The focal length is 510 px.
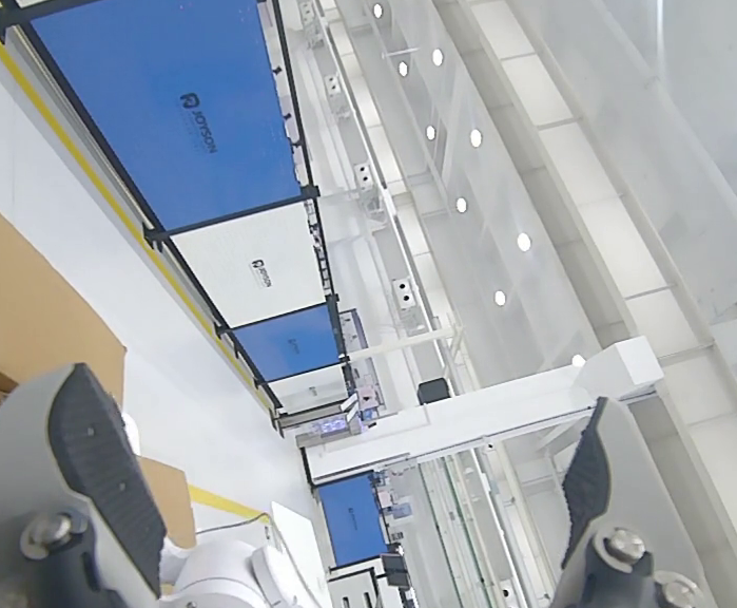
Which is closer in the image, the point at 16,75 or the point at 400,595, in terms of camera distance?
the point at 16,75

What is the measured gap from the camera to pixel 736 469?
4.66 m

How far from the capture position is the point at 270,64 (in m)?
2.61

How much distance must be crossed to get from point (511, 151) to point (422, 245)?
193.1cm

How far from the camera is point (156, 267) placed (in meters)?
3.22

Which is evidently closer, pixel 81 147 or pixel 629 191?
pixel 81 147

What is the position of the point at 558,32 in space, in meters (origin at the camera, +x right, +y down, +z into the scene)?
(2.186, -3.135, 6.311)

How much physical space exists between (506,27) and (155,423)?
6.58 metres

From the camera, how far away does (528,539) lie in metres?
6.75

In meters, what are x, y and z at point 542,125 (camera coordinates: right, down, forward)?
(2.030, -2.078, 6.302)

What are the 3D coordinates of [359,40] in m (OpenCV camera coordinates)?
(-0.171, -4.263, 8.806)

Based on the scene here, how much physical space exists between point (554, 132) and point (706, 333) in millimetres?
2821

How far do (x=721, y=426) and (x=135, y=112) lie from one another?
18.235 ft

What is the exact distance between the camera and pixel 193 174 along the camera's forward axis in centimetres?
299.6

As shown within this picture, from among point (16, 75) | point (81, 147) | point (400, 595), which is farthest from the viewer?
point (400, 595)

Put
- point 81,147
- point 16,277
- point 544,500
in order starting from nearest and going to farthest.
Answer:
point 16,277
point 81,147
point 544,500

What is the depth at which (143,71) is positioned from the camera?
7.986 feet

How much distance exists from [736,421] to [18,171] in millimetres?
5990

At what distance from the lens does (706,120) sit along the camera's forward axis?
15.674 feet

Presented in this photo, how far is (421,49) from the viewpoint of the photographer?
8229 mm

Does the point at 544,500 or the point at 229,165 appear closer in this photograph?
the point at 229,165

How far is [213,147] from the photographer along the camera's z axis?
2896 mm

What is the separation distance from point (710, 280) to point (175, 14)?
16.792ft
